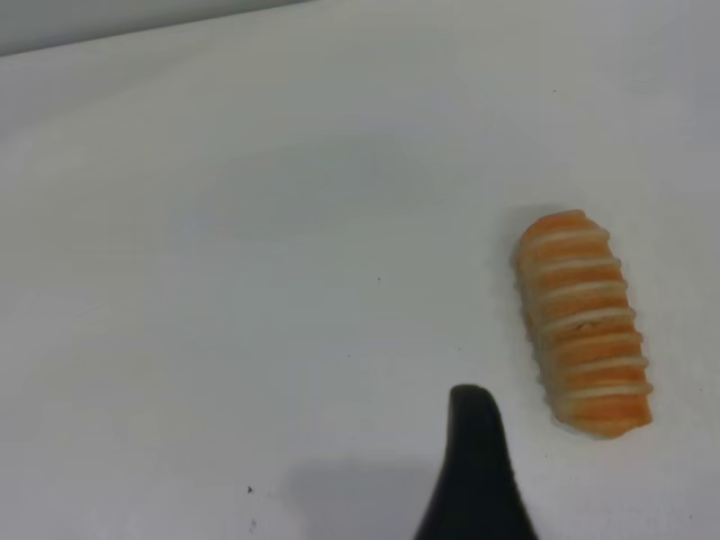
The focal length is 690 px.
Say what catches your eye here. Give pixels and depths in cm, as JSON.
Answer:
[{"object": "long bread", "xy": [583, 322], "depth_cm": 42.6}]

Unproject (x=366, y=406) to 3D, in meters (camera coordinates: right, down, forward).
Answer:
(-0.001, 0.085, 0.456)

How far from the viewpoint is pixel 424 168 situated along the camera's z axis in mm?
514

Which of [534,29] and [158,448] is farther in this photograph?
[534,29]

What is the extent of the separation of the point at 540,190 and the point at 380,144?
123mm

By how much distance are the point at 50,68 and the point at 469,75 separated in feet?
1.092

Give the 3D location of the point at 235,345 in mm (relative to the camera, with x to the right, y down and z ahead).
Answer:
(-91, 47, 474)

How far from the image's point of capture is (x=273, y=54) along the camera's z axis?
1.805ft

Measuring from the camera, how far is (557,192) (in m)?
0.503

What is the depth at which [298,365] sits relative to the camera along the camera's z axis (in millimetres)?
468

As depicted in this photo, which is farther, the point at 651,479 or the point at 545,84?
the point at 545,84

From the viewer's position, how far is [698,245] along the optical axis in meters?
0.485

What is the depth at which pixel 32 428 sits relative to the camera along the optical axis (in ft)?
1.509

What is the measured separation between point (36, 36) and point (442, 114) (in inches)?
13.18

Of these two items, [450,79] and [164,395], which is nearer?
[164,395]

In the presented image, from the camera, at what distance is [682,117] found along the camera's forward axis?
20.40 inches

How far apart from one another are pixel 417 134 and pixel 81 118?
0.855 feet

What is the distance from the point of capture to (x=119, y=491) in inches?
17.51
